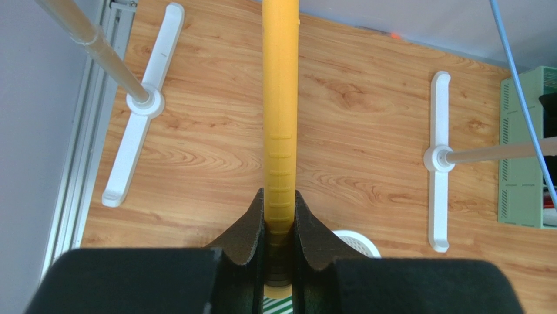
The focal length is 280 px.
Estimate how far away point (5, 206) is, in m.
0.393
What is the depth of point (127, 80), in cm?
36.7
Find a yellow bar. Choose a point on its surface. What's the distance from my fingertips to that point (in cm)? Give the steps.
Where the fingertips would meet: pixel (281, 196), depth ≈ 14.9 cm
Yellow bar: pixel (281, 21), depth ≈ 8.3 cm
Ahead = object depth - fingertip depth = 8.3 - 14.9 = -6.6 cm
Right of the fingertips ≈ 0.0 cm
Down from the fingertips ≈ -6.0 cm
Distance = sqrt(ahead^2 + right^2 + down^2) = sqrt((-6.6)^2 + 0.0^2 + (-6.0)^2) = 8.9 cm
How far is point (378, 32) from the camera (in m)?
0.608
